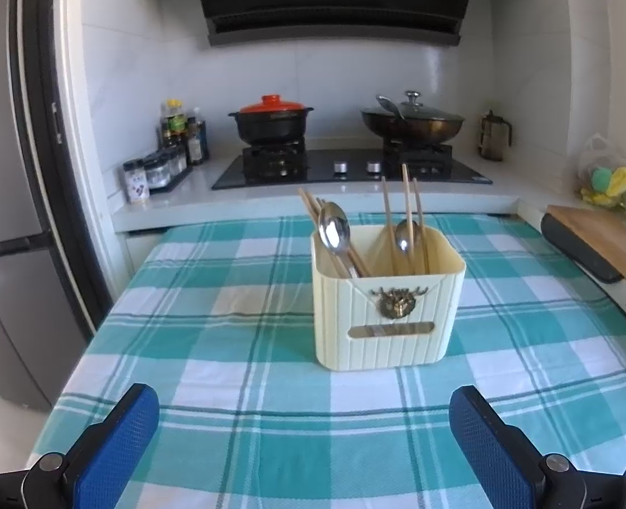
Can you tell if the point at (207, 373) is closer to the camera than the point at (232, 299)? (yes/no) yes
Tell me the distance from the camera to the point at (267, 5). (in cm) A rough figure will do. about 91 centimeters
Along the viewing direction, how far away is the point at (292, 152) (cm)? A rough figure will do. about 99 centimeters
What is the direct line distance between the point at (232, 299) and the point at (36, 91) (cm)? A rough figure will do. about 65 centimeters
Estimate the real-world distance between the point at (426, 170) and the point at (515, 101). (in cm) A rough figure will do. about 53 centimeters
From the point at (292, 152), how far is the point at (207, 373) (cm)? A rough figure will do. about 75 centimeters
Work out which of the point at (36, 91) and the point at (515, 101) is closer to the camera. the point at (36, 91)
